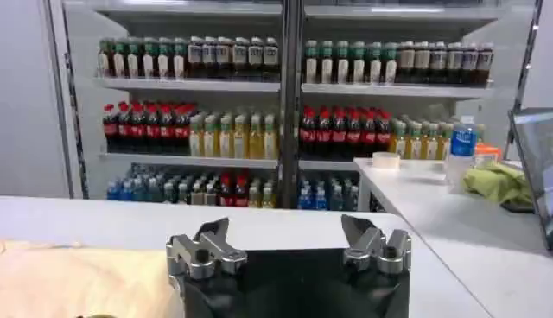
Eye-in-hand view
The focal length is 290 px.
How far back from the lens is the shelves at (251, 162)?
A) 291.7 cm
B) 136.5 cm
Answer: B
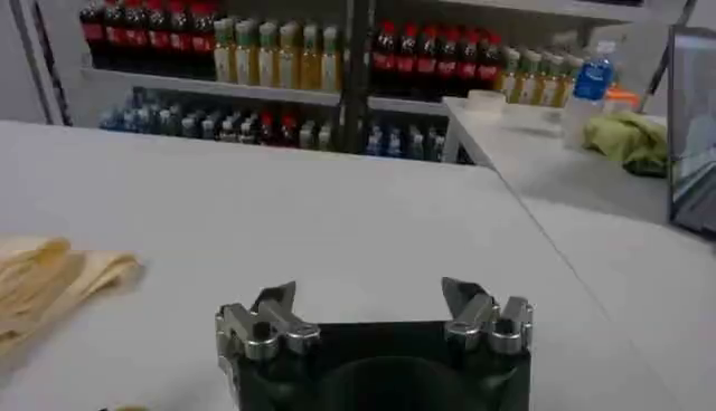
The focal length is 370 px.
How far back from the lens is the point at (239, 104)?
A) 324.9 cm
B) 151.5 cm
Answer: B
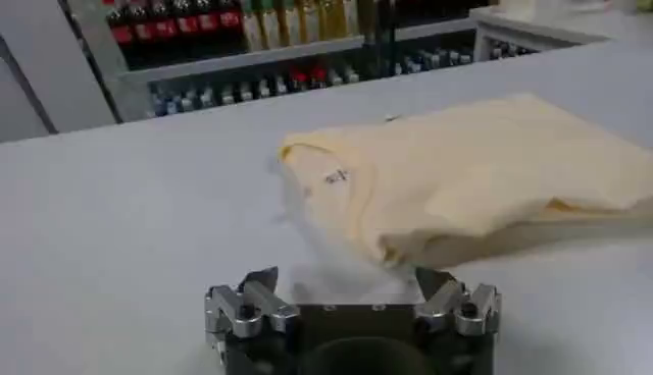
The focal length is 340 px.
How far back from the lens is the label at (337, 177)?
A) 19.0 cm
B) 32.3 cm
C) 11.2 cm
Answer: B
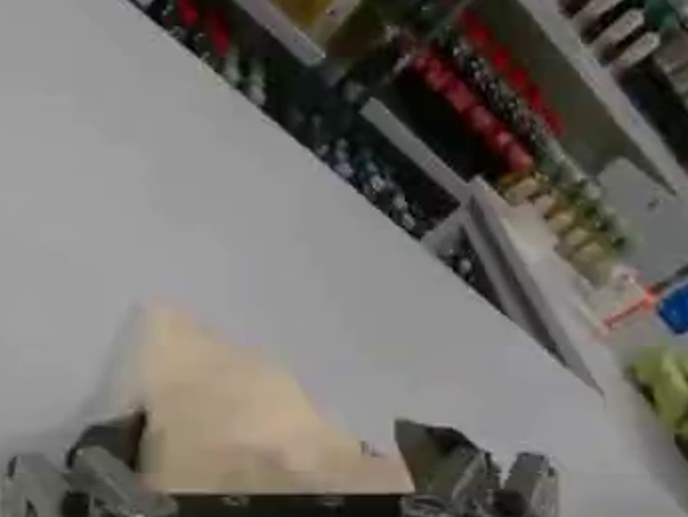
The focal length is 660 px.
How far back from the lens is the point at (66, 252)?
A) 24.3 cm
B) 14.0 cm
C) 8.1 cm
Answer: A
